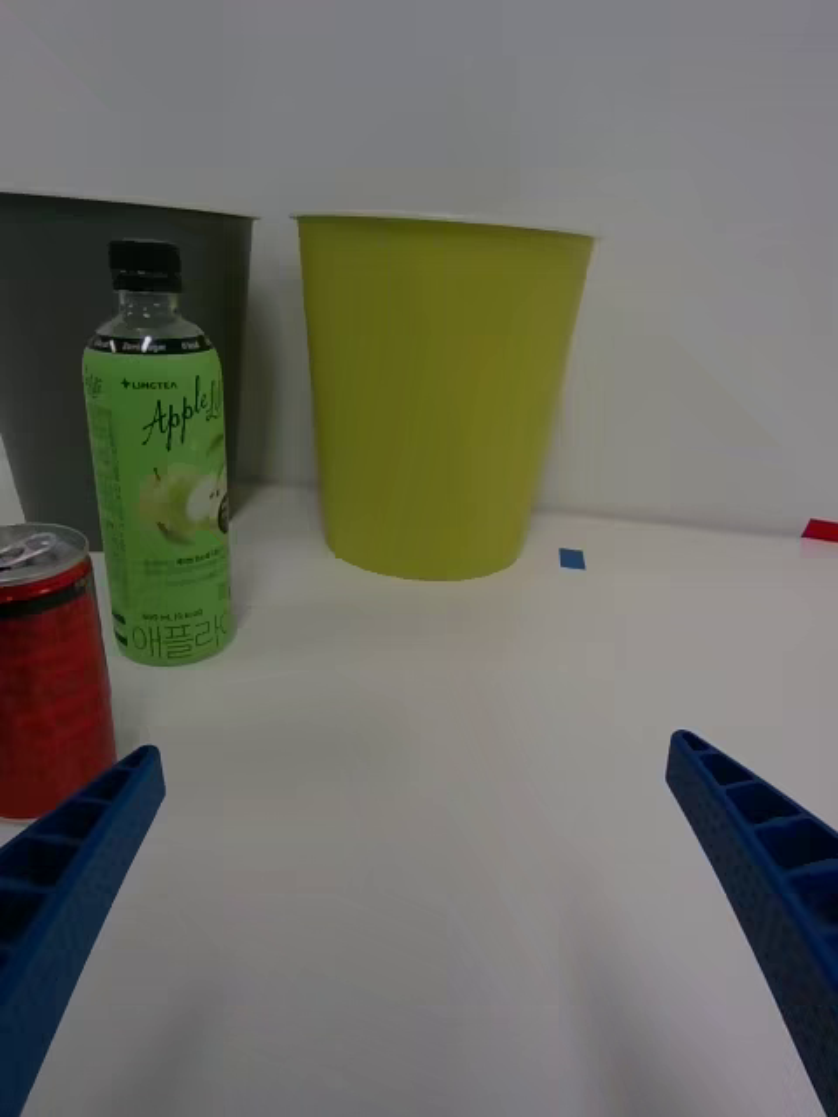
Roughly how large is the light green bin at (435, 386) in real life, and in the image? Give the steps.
Actual size ≈ 22.7 cm
Edges: (410, 576), (446, 220)
Size in the image = √((446 - 410)² + (576 - 220)²) = 358 px
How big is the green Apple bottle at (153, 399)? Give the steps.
Actual size ≈ 20.5 cm
Edges: (146, 241), (166, 663)
Size in the image = √((166 - 146)² + (663 - 241)²) = 422 px
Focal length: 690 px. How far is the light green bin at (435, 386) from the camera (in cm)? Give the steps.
Distance from the camera = focal length · actual size / size in the image = 690 · 22.7 / 358 = 43.8 cm
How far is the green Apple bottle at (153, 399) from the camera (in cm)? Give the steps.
Distance from the camera = focal length · actual size / size in the image = 690 · 20.5 / 422 = 33.5 cm
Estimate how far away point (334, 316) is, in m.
0.42
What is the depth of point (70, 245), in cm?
38.8
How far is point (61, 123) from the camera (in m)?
0.54
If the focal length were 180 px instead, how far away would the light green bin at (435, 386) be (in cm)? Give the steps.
Distance from the camera = focal length · actual size / size in the image = 180 · 22.7 / 358 = 11.4 cm
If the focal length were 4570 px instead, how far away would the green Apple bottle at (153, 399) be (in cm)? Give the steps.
Distance from the camera = focal length · actual size / size in the image = 4570 · 20.5 / 422 = 222.0 cm
